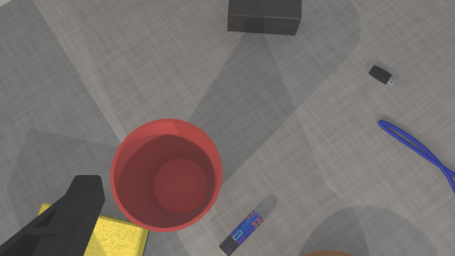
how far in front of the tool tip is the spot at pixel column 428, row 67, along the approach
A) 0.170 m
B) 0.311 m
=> B
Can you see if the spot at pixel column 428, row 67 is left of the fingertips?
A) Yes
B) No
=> B
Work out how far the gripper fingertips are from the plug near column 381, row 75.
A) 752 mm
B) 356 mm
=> B
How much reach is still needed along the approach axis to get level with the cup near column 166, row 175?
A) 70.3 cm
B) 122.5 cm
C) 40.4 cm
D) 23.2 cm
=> D
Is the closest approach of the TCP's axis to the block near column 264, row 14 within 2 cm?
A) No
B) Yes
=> A
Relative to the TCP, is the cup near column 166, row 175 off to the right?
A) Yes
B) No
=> B
